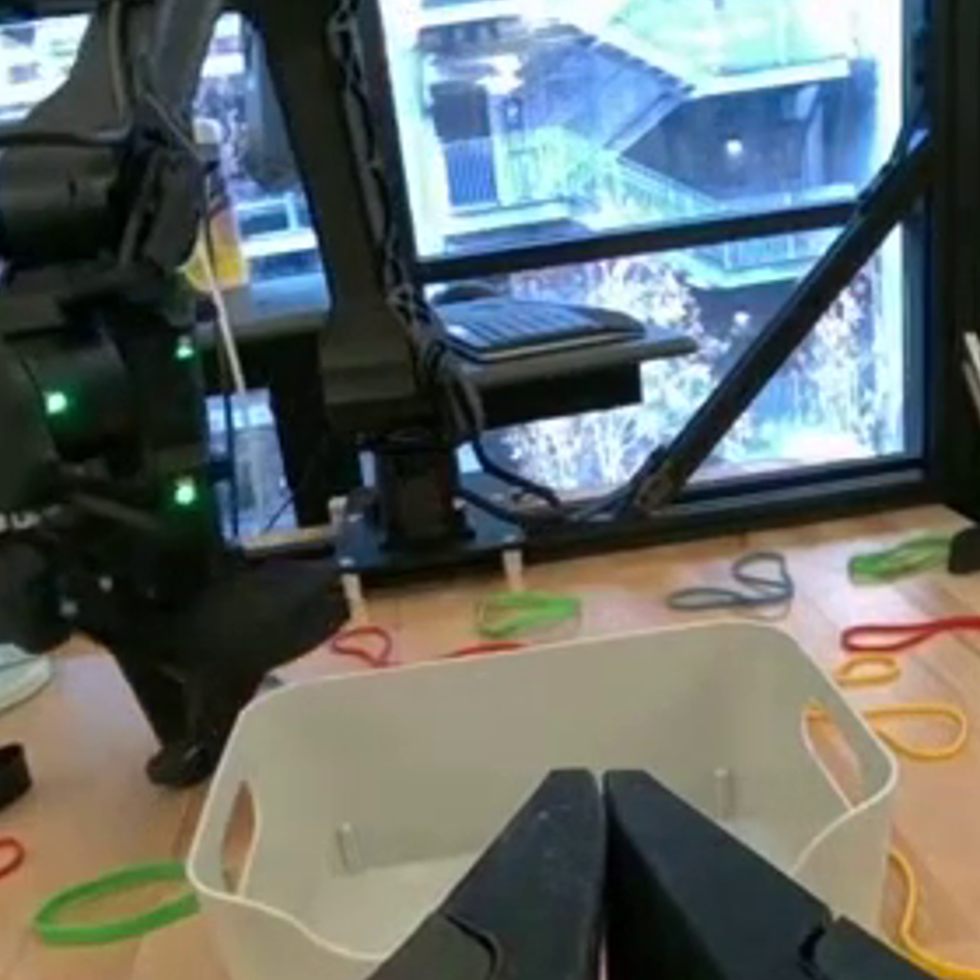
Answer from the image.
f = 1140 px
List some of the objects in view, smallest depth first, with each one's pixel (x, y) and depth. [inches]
- black plastic part: [894, 190], 26.6 in
- blue rope: [761, 579], 26.6 in
- green rope: [922, 554], 26.7 in
- green rope: [509, 614], 26.8 in

